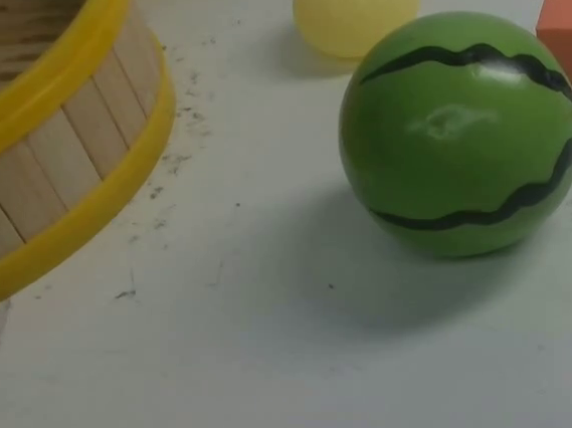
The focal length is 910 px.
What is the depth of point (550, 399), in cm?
25.9
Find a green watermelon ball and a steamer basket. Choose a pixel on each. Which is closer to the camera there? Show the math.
Green watermelon ball: pixel (458, 109), depth ≈ 25.5 cm
Steamer basket: pixel (11, 51), depth ≈ 39.8 cm
Depths: 25.5 < 39.8
Closer: green watermelon ball
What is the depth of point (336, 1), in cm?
38.0
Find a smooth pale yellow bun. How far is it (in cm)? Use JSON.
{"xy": [356, 1], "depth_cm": 37.9}
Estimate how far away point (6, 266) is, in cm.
32.4
